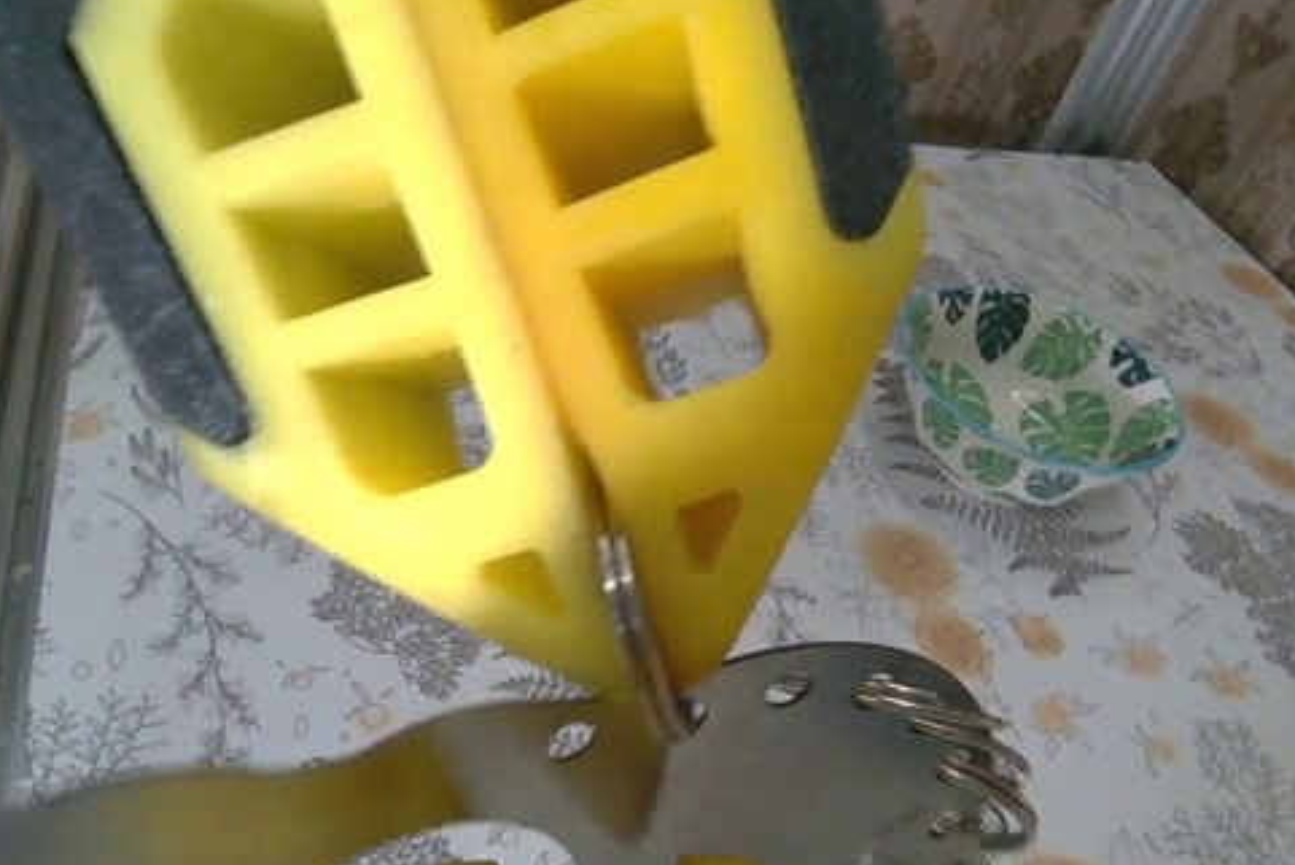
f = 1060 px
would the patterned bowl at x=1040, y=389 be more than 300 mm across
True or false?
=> False.
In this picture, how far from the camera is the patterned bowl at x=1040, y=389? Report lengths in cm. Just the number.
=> 48.9
